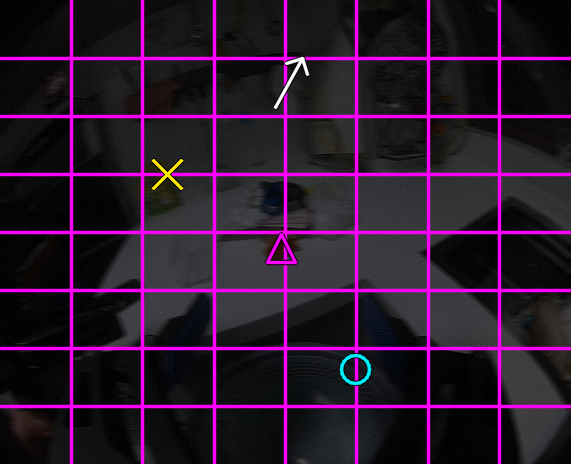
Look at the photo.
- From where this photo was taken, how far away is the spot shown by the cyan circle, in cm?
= 23.7
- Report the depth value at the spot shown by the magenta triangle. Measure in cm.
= 31.6
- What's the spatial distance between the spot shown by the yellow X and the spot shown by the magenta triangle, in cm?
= 55.6
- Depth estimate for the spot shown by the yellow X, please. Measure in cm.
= 63.2
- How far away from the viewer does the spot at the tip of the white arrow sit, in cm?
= 53.4
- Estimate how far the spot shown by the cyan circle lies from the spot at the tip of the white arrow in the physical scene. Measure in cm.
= 83.2
